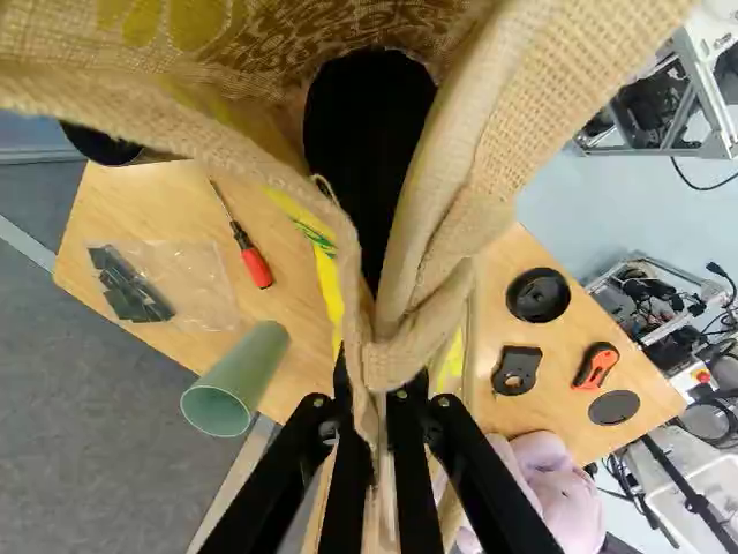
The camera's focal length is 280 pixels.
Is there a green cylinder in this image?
yes
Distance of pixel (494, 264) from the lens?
about 42.1 cm
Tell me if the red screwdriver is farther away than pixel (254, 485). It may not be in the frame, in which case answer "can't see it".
yes
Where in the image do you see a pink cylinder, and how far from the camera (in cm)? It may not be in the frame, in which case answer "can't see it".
can't see it
